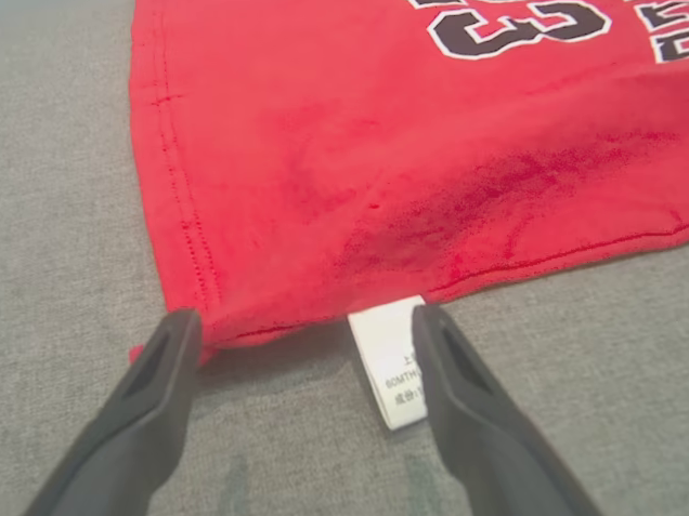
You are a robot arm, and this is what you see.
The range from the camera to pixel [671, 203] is 17.6 cm.
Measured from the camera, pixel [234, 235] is 18.0 cm away.
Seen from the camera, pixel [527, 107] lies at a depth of 18.2 cm.
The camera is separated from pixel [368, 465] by 14.1 cm.
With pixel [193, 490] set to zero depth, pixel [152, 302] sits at 3.2 cm.
